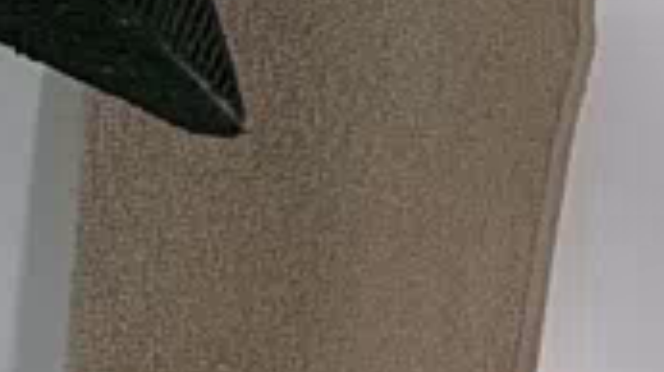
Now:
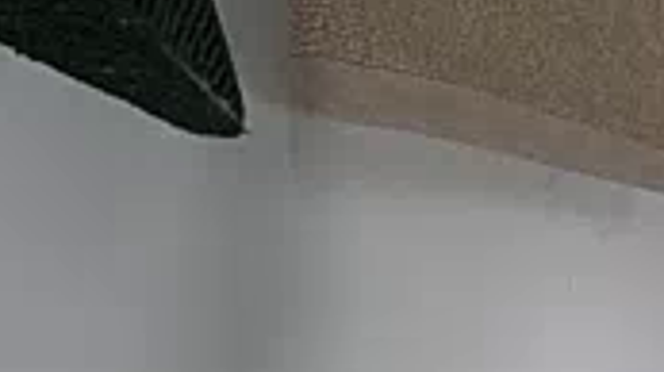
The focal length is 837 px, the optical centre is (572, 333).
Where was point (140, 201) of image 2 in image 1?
out of view
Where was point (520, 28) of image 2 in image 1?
[336, 216]
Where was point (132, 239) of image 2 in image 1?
out of view
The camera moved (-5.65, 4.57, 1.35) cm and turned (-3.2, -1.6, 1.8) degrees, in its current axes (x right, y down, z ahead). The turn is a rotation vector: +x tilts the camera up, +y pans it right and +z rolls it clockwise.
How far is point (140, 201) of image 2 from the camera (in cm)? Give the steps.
In image 1: out of view, so can't triangulate
Estimated depth ~ 22.5 cm
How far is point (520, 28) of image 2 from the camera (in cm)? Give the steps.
In image 1: (336, 216)
Lens distortion: small
Without the rotation = (336, 216) rotated by (3.2, 1.6, -1.8) degrees = (355, 176)
Disparity in x = 355 - 520 = -165 px
Pixels from centre = 355 - 572 = -217 px
Depth = (focal length * move right - pixels from centre * move ahead) / disparity = (837 * (-5.65) - (-217) * 1.35) / (-165) = (-4729.05 - (-292.95)) / (-165) = -4436.1 / (-165) = 26.9 cm
